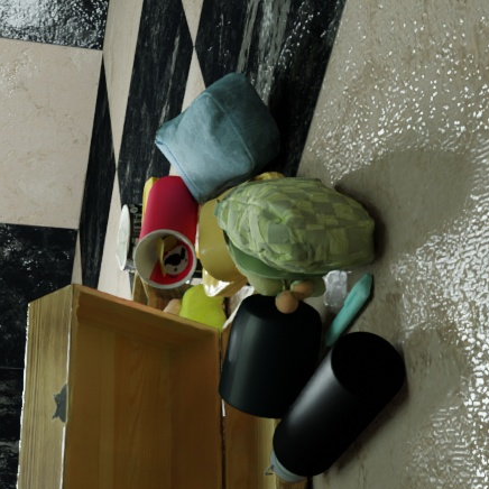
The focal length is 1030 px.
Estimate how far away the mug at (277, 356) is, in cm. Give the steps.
Edges: (273, 297), (252, 415)
Actual size across the line of sight ≈ 11.5 cm
Apparent size = √((273 - 252)² + (415 - 297)²) = 120 px
Depth = focal length · actual size / apparent size = 1030 · 11.5 / 120 = 98.7 cm
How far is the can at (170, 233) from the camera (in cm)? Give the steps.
Edges: (168, 175), (164, 290)
Actual size across the line of sight ≈ 16.1 cm
Apparent size = √((168 - 164)² + (290 - 175)²) = 115 px
Depth = focal length · actual size / apparent size = 1030 · 16.1 / 115 = 144.2 cm
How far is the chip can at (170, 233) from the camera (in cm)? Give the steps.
Edges: (167, 175), (164, 290)
Actual size across the line of sight ≈ 13.9 cm
Apparent size = √((167 - 164)² + (290 - 175)²) = 115 px
Depth = focal length · actual size / apparent size = 1030 · 13.9 / 115 = 124.5 cm
